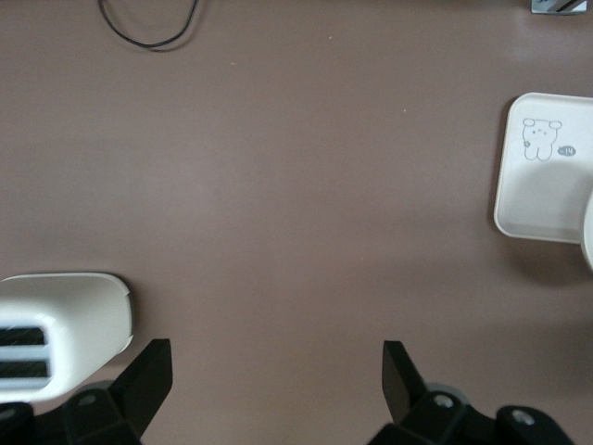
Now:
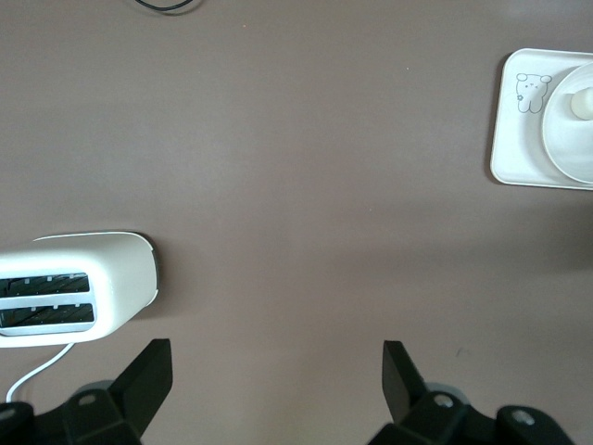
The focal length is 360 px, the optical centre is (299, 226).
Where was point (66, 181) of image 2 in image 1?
[43, 217]
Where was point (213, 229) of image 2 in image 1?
[193, 273]
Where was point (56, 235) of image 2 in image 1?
[31, 273]
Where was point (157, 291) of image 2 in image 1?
[131, 337]
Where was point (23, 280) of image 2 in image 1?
out of view
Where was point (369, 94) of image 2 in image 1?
[363, 136]
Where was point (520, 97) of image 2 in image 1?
[527, 144]
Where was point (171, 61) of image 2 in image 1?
[157, 98]
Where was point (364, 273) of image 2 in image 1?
[353, 326]
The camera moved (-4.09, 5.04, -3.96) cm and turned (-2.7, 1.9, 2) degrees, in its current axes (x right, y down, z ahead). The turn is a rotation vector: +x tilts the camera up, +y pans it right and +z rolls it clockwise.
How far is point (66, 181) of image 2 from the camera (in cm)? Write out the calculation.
Same point in image 1: (43, 217)
Lens distortion: small
Without the rotation = (43, 217) rotated by (2.7, -1.9, -2) degrees = (24, 209)
Disparity in x = 24 - 66 = -42 px
Pixels from centre = 24 - 299 = -275 px
Depth = (focal length * move right - pixels from centre * move ahead) / disparity = (360 * (-4.09) - (-275) * (-3.96)) / (-42) = (-1472.4 - 1089) / (-42) = -2561.4 / (-42) = 61.0 cm
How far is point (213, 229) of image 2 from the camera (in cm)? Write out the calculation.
Same point in image 1: (193, 273)
Lens distortion: small
Without the rotation = (193, 273) rotated by (2.7, -1.9, -2) degrees = (182, 260)
Disparity in x = 182 - 213 = -31 px
Pixels from centre = 182 - 299 = -117 px
Depth = (focal length * move right - pixels from centre * move ahead) / disparity = (360 * (-4.09) - (-117) * (-3.96)) / (-31) = (-1472.4 - 463.32) / (-31) = -1935.72 / (-31) = 62.4 cm
